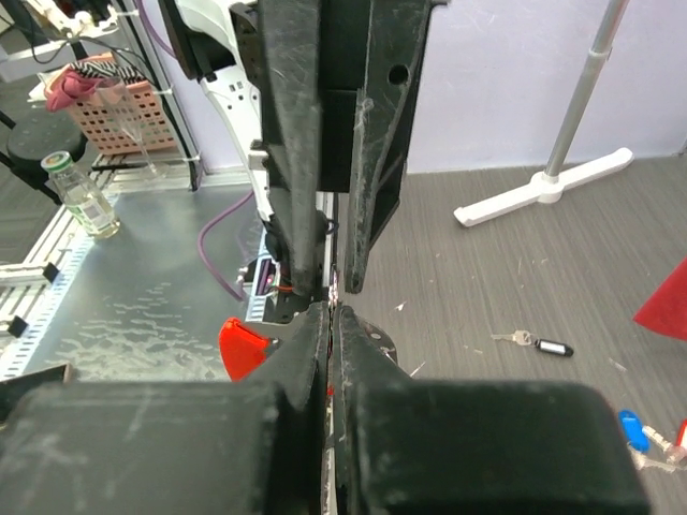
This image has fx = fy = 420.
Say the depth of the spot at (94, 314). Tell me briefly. Close to 69.1 cm.
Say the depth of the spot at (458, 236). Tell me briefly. Close to 71.9 cm.
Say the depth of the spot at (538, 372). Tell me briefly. Close to 54.5 cm.
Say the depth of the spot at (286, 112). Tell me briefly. Close to 15.4 cm.
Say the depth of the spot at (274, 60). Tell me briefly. Close to 15.4 cm.
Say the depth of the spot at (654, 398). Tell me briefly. Close to 50.8 cm.
